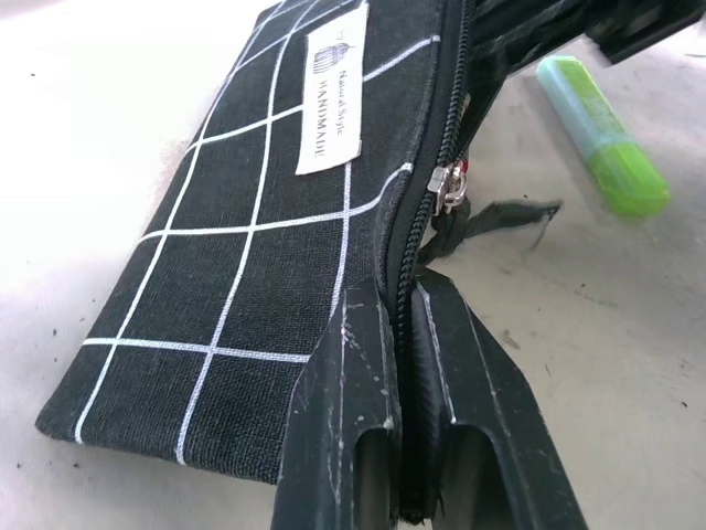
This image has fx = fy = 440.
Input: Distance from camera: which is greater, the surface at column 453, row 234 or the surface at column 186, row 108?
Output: surface at column 186, row 108
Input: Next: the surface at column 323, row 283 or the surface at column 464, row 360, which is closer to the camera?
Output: surface at column 464, row 360
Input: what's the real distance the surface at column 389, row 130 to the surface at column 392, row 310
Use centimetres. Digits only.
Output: 5.5
